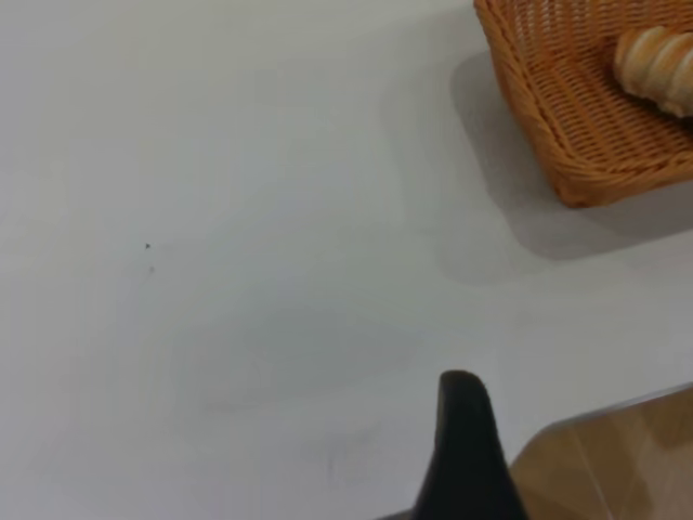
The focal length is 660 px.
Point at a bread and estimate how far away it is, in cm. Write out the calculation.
Location: (654, 65)
Endpoints: (652, 27), (652, 101)
Span in the image = 101 - 27 = 74 px
Real span ≈ 5.2 cm
Depth = focal length × real span / span in the image = 660 × 5.2 / 74 = 46.4 cm
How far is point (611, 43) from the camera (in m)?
0.532
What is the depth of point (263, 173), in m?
0.510
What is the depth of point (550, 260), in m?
0.464
